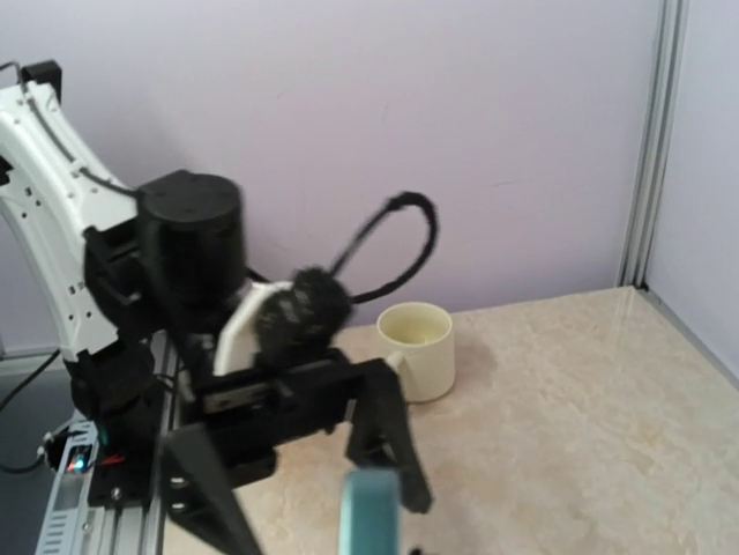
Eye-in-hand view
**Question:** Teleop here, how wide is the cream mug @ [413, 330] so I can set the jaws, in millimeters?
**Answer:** About 84 mm.

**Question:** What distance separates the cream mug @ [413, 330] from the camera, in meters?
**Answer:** It's roughly 0.743 m from the lens.

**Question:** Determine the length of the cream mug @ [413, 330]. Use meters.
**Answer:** It measures roughly 0.124 m.

